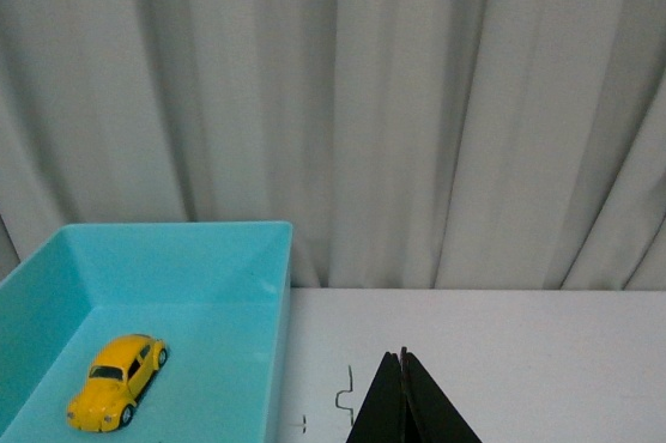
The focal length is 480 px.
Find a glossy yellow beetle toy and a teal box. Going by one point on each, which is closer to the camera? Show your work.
Glossy yellow beetle toy: pixel (129, 360), depth ≈ 41.0 cm
Teal box: pixel (96, 302), depth ≈ 53.0 cm
Compare the depths: 41.0 < 53.0
Answer: glossy yellow beetle toy
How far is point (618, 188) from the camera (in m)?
0.490
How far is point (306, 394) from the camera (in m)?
0.436
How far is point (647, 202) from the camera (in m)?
0.509
